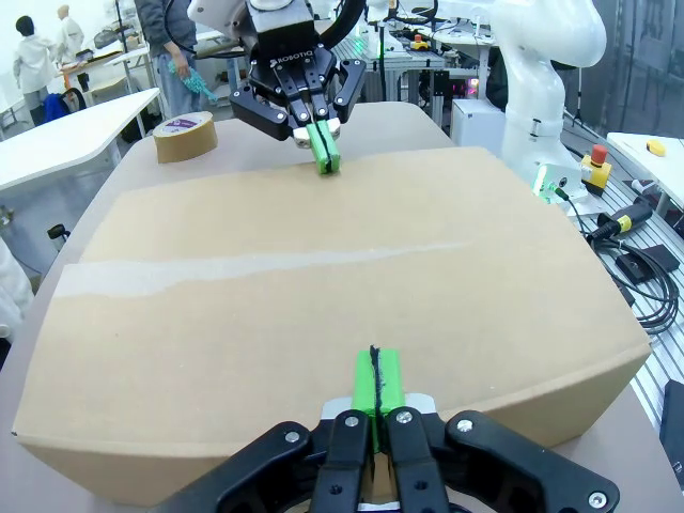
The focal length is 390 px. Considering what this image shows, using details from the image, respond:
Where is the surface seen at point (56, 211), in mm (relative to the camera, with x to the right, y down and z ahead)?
(-2128, -377, 2363)

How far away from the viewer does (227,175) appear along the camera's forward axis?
32.6 centimetres

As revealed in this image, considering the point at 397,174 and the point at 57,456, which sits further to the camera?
the point at 397,174

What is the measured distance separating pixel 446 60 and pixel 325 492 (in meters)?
2.141

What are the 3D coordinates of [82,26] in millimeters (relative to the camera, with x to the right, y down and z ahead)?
(-2722, -2500, 2922)

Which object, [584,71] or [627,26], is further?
[584,71]

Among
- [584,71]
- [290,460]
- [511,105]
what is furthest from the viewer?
[584,71]

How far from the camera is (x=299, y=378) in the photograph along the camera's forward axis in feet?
0.554

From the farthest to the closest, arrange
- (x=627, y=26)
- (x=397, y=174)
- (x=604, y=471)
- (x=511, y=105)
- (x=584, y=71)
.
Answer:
(x=584, y=71) > (x=627, y=26) > (x=511, y=105) > (x=397, y=174) > (x=604, y=471)

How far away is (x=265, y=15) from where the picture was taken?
280mm

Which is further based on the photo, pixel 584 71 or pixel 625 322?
pixel 584 71

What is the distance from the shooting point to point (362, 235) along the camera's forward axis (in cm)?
24.5

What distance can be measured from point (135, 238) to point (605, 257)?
2.275ft

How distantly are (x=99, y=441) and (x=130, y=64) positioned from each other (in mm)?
3780

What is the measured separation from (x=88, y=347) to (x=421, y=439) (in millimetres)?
189

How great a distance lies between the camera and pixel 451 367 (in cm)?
16.8

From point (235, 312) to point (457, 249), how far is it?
135 mm

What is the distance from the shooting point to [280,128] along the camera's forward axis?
302 mm

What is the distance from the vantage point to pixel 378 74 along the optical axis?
196.1 cm

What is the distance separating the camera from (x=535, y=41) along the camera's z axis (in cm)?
50.6

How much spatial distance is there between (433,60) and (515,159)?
142.6 centimetres

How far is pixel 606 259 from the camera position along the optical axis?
0.568 meters

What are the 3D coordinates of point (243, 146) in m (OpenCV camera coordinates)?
(-0.164, -0.196, 0.633)
